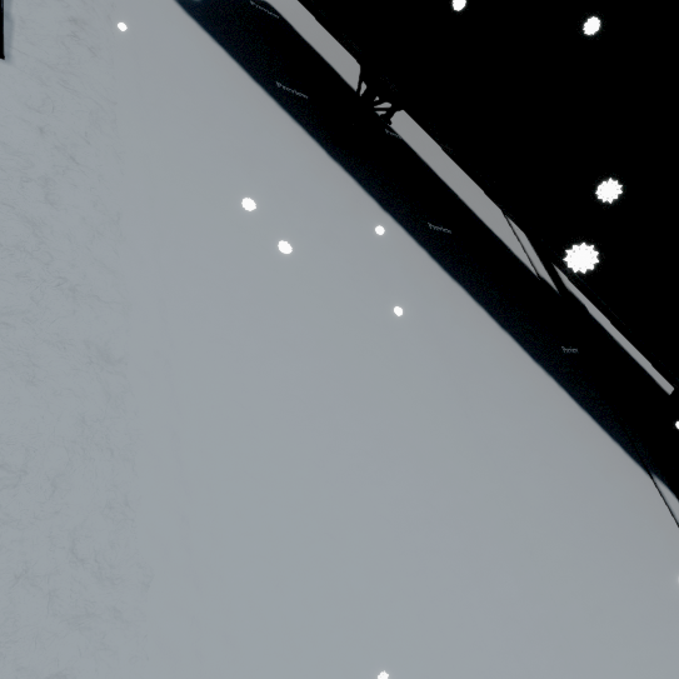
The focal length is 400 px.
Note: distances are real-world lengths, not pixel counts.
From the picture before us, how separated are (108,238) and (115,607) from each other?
295 centimetres

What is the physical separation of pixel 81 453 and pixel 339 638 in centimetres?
243

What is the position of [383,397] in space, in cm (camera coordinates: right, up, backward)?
(50, -66, -469)

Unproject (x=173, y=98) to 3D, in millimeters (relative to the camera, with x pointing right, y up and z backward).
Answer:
(-2195, 3186, -5148)

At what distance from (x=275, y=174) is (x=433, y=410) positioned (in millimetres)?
3863

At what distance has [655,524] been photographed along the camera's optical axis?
22.0ft

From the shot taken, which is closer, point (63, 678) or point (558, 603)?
point (63, 678)

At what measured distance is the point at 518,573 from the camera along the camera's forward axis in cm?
458

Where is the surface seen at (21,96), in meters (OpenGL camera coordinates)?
(-3.08, 2.35, -3.76)

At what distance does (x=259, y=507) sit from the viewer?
3.36 m

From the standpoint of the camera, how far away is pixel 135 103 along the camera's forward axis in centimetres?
473

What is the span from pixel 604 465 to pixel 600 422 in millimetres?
959

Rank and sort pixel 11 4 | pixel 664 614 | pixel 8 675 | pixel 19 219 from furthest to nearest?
pixel 664 614
pixel 11 4
pixel 19 219
pixel 8 675

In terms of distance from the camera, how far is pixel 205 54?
6022 mm

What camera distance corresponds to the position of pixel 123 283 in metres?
3.59

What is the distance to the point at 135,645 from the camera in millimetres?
2536

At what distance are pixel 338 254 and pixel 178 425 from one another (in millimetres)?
3188

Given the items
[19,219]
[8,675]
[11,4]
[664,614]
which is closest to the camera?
[8,675]

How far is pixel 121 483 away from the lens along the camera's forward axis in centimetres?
287

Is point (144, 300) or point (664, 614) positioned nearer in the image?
point (144, 300)

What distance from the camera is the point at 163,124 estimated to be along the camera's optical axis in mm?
4824

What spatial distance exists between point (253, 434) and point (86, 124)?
11.9 feet

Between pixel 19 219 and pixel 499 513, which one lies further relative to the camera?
pixel 499 513
